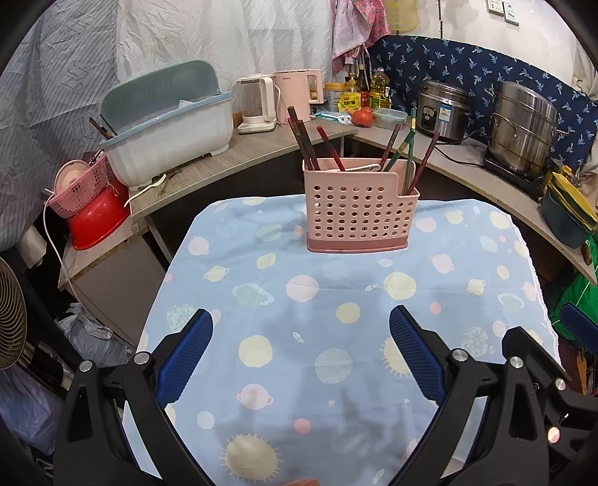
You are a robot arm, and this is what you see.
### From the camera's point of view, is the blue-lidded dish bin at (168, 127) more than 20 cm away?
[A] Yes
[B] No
A

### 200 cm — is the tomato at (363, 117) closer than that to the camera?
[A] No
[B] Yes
B

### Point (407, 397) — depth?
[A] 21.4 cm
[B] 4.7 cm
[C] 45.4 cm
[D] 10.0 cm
A

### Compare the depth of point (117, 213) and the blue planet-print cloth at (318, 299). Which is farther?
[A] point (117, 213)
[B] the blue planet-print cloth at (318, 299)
A

